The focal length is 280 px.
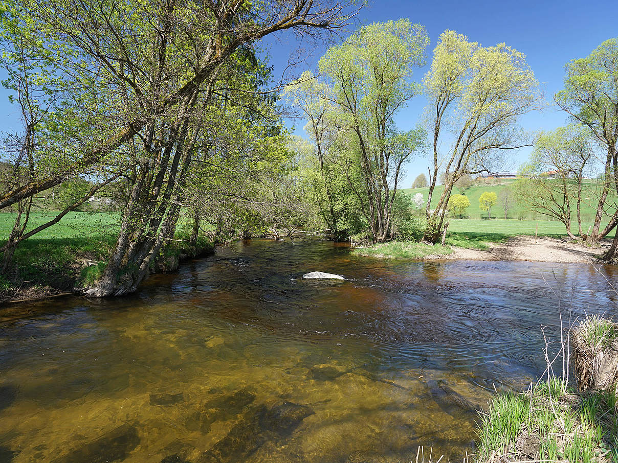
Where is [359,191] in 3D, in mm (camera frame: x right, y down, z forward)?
(5226, -4165, 29203)

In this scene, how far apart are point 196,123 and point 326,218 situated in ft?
77.5

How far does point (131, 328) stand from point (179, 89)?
8.27m

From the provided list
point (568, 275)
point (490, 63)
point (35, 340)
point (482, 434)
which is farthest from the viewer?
point (490, 63)

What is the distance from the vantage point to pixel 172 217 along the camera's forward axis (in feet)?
38.6

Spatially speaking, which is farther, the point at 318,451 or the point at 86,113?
the point at 86,113

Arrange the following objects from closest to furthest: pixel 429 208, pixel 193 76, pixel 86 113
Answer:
pixel 86 113
pixel 193 76
pixel 429 208

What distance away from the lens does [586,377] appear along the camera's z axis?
4184 millimetres

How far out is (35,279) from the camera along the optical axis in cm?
1059

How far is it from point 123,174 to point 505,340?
1347 cm

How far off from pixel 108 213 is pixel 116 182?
139 cm

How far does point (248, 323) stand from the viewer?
9.18 meters

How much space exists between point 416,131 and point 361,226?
1216 centimetres

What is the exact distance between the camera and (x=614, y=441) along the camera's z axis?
2.98 m

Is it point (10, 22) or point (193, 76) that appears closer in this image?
point (10, 22)

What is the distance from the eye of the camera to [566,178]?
87.7 feet

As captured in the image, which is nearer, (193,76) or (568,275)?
(193,76)

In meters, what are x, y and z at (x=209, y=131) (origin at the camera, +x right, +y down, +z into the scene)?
(-3.98, -4.02, 11.27)

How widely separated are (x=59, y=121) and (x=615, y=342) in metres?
14.1

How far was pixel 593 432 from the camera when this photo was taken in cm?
308

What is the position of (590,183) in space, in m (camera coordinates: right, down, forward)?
(24.91, -4.24, 24.95)

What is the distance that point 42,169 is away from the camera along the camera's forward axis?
8.83 meters

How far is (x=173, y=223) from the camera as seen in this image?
12.5 m
